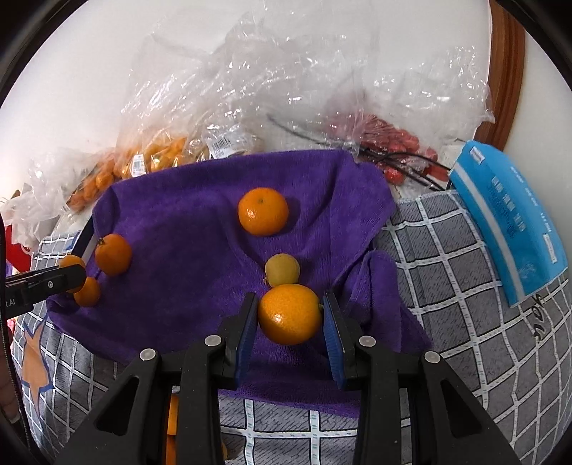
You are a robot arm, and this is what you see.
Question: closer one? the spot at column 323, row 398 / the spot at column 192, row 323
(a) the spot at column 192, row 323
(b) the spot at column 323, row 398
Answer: b

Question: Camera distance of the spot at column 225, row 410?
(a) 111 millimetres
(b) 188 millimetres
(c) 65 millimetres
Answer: a

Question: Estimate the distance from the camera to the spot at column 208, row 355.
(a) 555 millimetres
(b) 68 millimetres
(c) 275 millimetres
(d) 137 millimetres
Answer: b

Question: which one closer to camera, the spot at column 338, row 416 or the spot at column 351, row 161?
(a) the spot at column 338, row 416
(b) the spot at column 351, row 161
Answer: a

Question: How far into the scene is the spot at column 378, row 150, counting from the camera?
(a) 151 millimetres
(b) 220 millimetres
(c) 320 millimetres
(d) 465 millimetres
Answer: b

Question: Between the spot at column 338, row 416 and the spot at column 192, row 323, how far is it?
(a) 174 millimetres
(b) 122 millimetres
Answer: b

